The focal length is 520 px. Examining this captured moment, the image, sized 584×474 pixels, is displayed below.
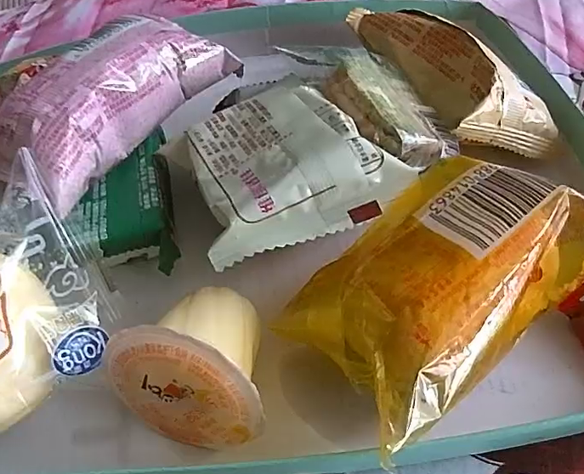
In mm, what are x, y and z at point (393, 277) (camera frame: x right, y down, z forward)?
(25, 9, 128)

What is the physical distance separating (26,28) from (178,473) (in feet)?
1.20

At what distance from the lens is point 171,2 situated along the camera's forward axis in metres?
0.34

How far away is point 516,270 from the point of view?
127 millimetres

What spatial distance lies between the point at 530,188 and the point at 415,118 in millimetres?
62

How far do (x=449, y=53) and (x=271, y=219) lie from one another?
126 millimetres

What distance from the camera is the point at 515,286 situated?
0.13 metres

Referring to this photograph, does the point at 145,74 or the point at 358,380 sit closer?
the point at 358,380

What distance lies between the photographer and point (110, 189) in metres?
0.18

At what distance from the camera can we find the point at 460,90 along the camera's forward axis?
0.21 metres

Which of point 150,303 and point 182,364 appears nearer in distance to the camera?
point 182,364

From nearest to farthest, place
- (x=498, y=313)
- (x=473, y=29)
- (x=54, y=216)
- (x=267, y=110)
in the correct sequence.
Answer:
(x=498, y=313)
(x=54, y=216)
(x=267, y=110)
(x=473, y=29)

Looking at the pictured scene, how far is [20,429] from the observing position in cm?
15.0

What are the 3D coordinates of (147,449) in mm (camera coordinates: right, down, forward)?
(-44, 65, 146)

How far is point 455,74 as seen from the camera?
0.694 feet

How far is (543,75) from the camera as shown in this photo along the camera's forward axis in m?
0.23

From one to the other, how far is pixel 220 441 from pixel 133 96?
0.397 feet

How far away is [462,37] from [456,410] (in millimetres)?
152

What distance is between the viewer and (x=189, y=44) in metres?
0.19

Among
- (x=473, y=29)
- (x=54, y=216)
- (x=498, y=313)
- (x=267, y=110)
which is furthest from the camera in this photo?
(x=473, y=29)

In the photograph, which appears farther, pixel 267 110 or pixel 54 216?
pixel 267 110

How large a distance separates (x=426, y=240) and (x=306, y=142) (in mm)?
47

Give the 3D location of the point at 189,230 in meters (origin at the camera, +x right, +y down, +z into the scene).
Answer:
(-0.039, -0.003, 0.200)
